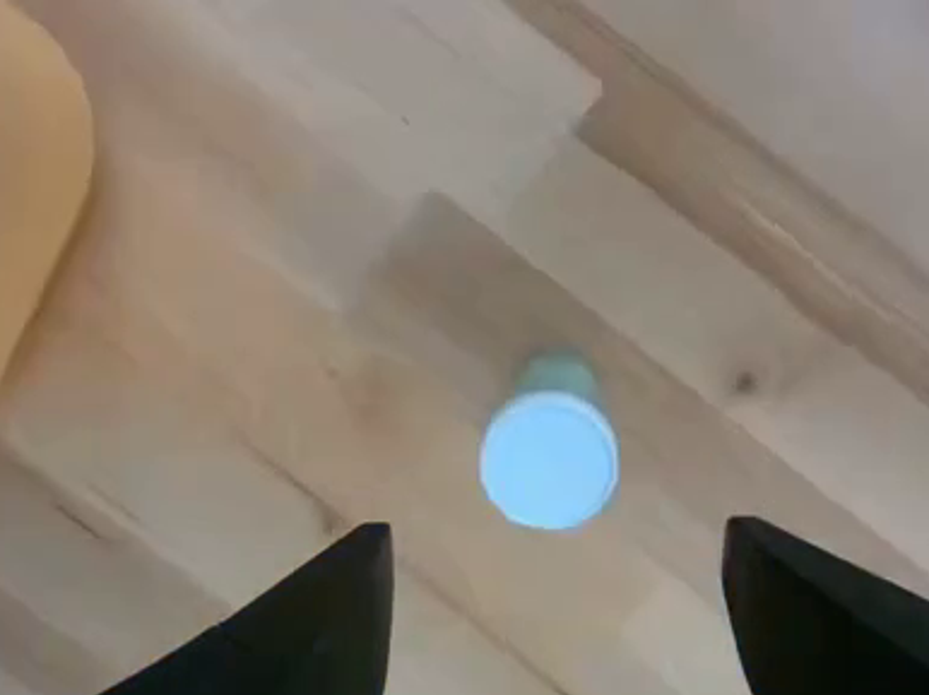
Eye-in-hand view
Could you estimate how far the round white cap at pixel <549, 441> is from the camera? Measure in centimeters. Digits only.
15.1

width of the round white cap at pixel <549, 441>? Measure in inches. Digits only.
1.0

